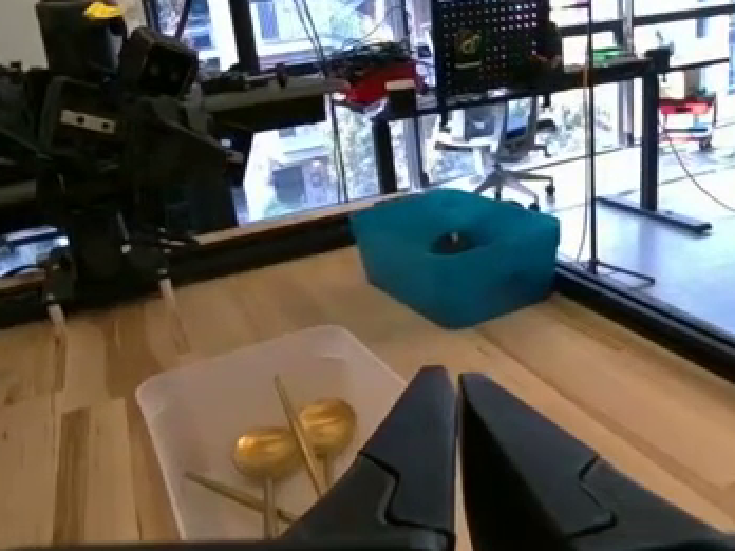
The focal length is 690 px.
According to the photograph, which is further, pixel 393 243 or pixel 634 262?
pixel 634 262

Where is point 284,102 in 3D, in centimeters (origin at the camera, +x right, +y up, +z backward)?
(-13.7, 28.7, -114.3)

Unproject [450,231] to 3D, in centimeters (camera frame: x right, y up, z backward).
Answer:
(8.8, 4.6, -71.2)

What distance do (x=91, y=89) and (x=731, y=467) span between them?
1.632ft

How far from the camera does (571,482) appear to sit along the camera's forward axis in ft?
0.22

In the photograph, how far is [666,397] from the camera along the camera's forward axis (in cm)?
42.4

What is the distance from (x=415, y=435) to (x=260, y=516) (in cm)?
32.5

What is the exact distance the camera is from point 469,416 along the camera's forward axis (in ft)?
0.28

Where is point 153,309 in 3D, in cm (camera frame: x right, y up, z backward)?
(-21.3, -3.4, -69.4)

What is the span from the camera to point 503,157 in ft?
12.11

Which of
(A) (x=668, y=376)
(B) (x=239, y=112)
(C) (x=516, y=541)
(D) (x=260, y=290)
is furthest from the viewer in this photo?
(B) (x=239, y=112)

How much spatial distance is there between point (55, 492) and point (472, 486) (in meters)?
0.40

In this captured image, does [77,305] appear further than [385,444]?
Yes

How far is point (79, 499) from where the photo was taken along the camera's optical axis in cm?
41.1

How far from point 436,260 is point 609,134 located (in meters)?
3.62

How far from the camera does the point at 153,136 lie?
526 mm

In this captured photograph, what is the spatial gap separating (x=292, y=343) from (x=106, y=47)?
12.93 inches

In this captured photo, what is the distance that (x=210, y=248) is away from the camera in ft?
2.62

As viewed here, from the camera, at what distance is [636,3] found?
13.454 ft

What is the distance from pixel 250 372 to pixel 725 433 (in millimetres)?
280

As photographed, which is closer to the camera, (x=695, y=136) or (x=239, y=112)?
(x=239, y=112)

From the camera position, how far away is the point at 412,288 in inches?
23.12

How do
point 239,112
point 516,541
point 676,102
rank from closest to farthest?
point 516,541 → point 239,112 → point 676,102
